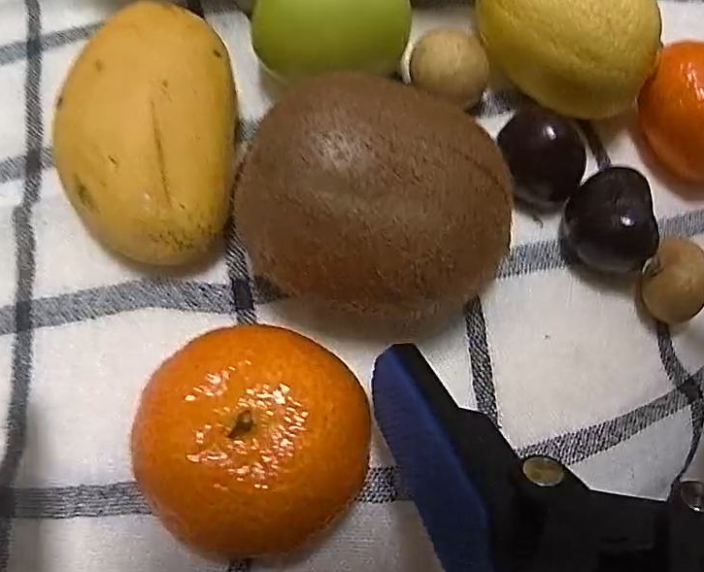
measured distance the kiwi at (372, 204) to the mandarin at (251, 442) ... 5 cm
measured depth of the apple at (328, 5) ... 14 cm
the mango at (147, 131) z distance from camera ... 13 cm
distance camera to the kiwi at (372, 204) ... 11 cm
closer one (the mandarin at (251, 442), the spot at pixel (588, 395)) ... the mandarin at (251, 442)
